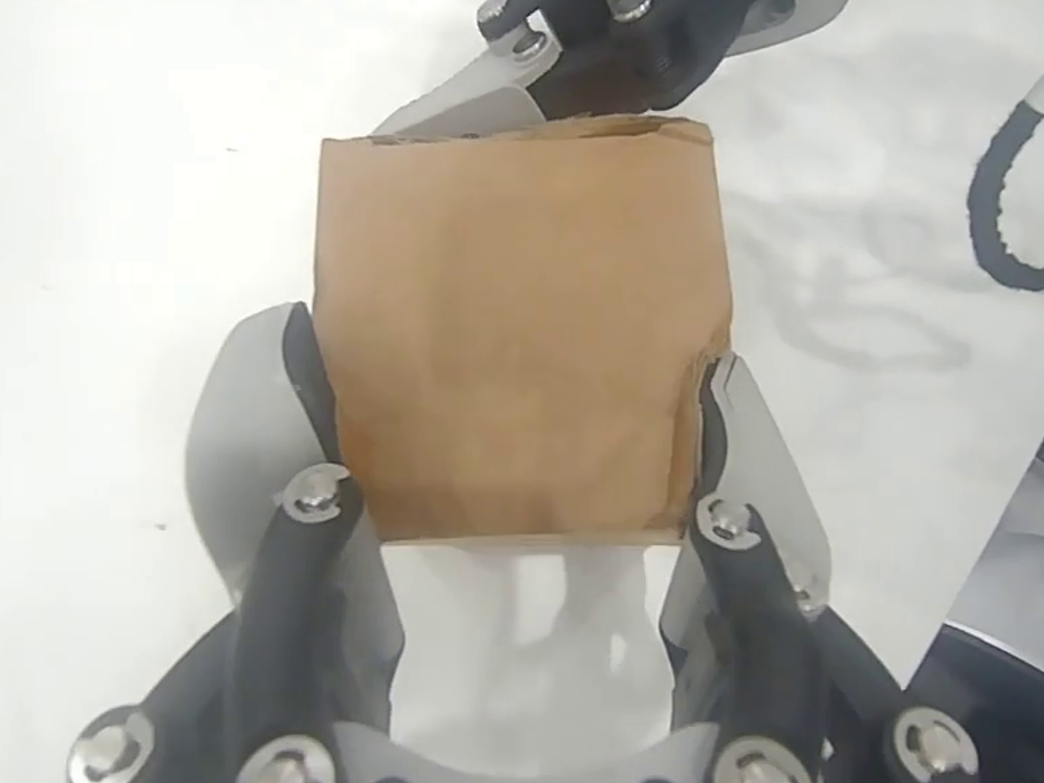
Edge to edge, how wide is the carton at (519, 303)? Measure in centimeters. Around 7.7 centimeters, I'd say.
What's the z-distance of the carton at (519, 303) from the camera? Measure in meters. 0.117 meters or so.
